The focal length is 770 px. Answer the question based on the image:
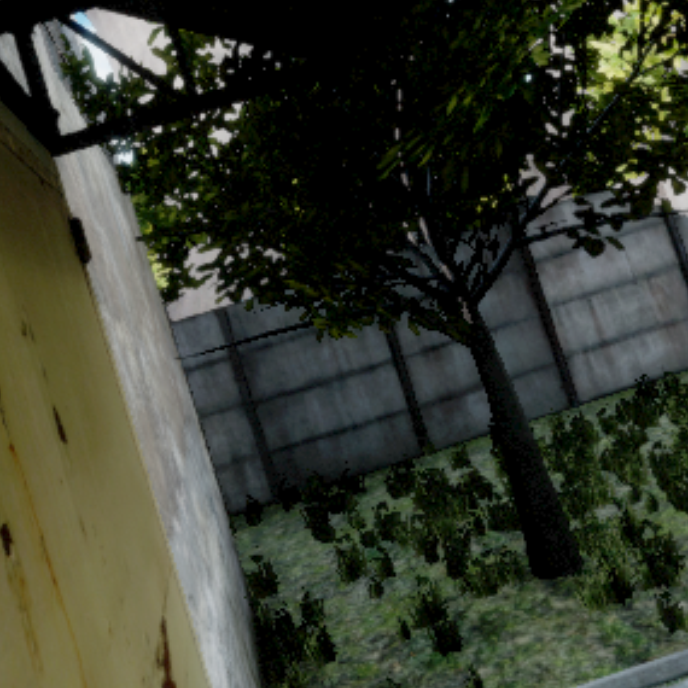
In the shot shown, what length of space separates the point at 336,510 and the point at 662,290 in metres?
7.76

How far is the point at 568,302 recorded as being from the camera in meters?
15.4

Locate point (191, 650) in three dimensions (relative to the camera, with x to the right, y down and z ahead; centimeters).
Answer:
(-66, 126, 330)

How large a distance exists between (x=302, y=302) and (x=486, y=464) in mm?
5229

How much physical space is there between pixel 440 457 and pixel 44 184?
1225cm

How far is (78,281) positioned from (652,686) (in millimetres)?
5289

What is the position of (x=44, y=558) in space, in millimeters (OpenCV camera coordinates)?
(-625, 442, 1574)

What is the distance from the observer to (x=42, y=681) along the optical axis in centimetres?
137

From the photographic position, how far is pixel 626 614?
7.40 m

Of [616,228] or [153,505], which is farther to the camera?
[616,228]

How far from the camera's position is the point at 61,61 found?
24.0 ft

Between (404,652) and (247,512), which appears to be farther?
(247,512)

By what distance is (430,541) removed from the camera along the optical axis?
31.8 ft

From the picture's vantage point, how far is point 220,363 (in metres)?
14.3

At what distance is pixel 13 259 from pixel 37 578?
3.02 ft

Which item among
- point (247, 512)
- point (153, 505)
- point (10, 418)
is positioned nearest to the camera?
point (10, 418)

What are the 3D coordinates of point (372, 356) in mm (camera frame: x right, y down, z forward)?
(443, 171, 14711)

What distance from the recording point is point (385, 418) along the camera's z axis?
48.6 feet

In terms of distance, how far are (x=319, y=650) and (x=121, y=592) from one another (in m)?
6.08

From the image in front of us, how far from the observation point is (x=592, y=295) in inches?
611

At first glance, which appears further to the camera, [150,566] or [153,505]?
[153,505]

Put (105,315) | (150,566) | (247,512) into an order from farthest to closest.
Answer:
(247,512) → (105,315) → (150,566)

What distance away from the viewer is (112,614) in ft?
6.70
